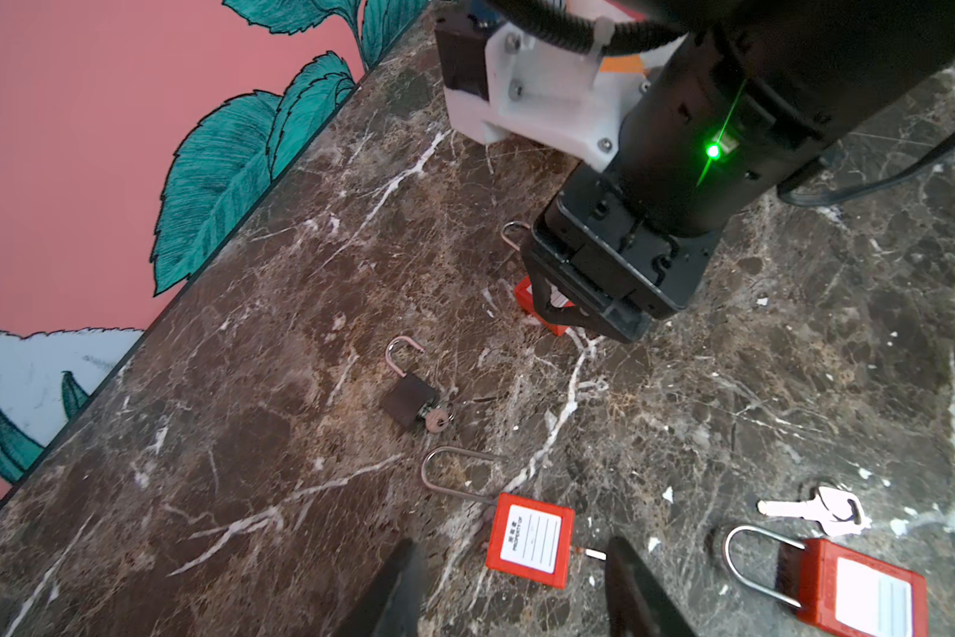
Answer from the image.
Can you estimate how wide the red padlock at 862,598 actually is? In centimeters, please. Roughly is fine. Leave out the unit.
4
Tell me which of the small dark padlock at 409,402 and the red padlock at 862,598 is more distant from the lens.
small dark padlock
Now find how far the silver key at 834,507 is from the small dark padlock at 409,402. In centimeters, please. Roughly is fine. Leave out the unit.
27
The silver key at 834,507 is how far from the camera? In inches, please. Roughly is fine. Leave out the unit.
9
